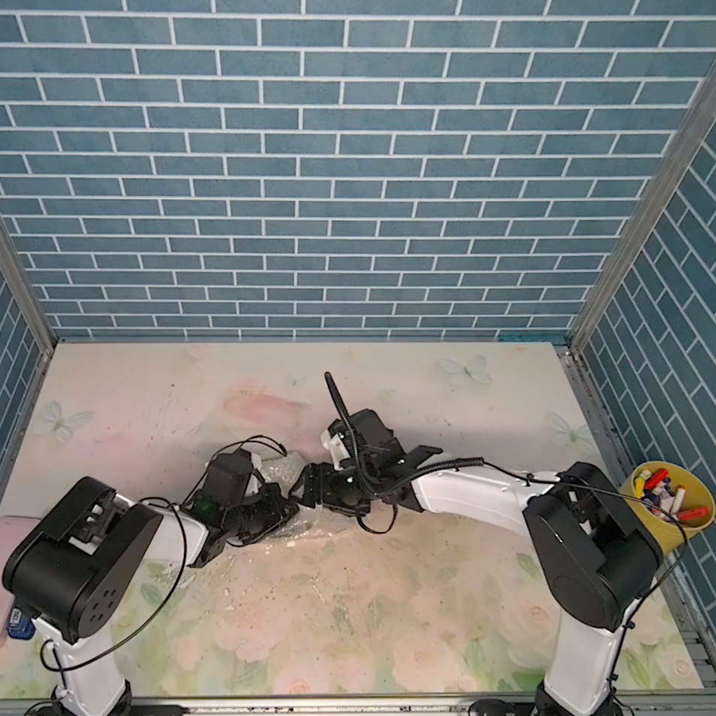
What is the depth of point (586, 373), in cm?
124.5
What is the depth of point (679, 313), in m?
0.947
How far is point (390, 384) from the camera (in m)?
1.162
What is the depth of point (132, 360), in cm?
121.2
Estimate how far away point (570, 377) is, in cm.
119.8
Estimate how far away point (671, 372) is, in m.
0.966
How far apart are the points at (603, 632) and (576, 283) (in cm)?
82.9
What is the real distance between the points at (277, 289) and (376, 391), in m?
0.297
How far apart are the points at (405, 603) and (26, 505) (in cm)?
67.1
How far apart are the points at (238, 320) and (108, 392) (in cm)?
31.6
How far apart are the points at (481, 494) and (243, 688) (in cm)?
46.1
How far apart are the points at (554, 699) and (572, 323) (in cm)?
85.4
